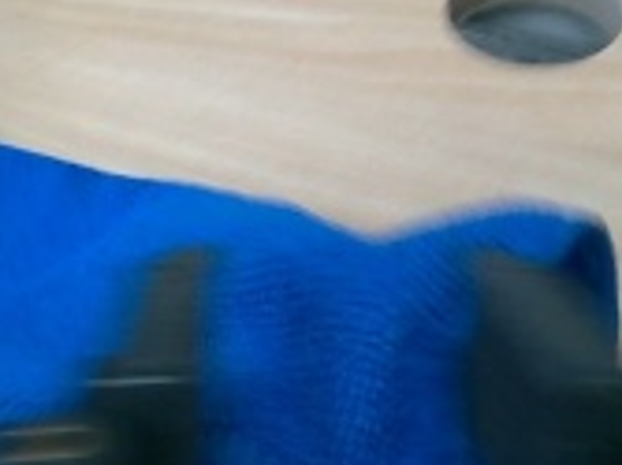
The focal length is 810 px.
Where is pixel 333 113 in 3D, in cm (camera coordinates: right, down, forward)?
(0.6, -3.2, 22.1)

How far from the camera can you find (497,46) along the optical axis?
23.2 cm

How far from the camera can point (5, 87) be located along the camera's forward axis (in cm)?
23.9

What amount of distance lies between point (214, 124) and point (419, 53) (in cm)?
6.1

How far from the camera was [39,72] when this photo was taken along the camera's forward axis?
24.2cm

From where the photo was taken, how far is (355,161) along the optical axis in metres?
0.210

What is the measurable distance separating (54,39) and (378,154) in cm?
11.3

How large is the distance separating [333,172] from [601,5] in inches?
3.80

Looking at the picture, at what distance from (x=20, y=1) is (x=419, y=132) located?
143 millimetres

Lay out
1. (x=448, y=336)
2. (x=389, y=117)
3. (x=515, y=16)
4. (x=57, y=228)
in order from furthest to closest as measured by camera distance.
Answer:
(x=515, y=16) > (x=389, y=117) > (x=57, y=228) > (x=448, y=336)

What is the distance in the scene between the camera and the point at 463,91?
0.727 ft

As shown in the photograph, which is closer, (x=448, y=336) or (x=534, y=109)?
(x=448, y=336)

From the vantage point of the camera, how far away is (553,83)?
0.220 meters

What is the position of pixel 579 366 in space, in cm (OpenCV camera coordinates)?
(2.4, 1.2, 7.4)

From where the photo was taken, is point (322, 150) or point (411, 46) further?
point (411, 46)

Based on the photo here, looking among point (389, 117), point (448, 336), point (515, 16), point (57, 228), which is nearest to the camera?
point (448, 336)

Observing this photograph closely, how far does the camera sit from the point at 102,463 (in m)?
0.063

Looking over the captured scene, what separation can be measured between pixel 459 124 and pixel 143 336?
0.152 m

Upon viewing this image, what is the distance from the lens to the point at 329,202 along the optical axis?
0.202 meters

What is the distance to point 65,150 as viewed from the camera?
22.1cm

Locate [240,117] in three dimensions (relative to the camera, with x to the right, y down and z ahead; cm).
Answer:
(-2.0, -3.2, 22.3)

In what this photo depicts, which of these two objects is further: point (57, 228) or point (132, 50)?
point (132, 50)

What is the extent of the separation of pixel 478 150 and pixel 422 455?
0.385 ft
